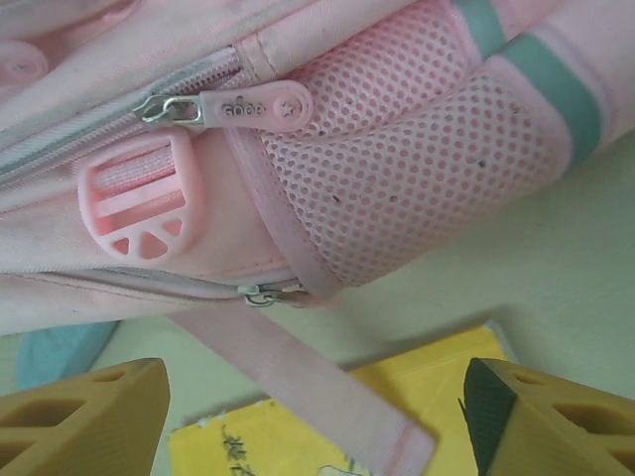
Q1. If you covered the half of the photo that does show the buckle near (138, 204), which half would stay visible, right or left?
a. left b. right
A1. b

Q2. Suppose a laser rangefinder on the camera measures both. Which reflection returns later, the strap near (297, 382) or the buckle near (138, 204)?
a. the strap b. the buckle
A2. a

Q3. If the gripper swept sideways toward the yellow book near (437, 372), which of its sides, left or right, would the gripper reach last, as seen from the camera?
a. right b. left
A3. a

Q4. Which edge of the photo, right or left, is the yellow book near (437, 372) farther from?
a. right b. left
A4. b

Q5. If you swept your gaze across the photo from one side edge to the other, which edge, left or right, should you start from to reach the buckle near (138, 204) as late as possible?
a. left b. right
A5. b

Q6. If a gradient fades the image to black at its top edge, which of the buckle near (138, 204) or the strap near (297, 382) would be dimmed more?
a. the strap b. the buckle
A6. b

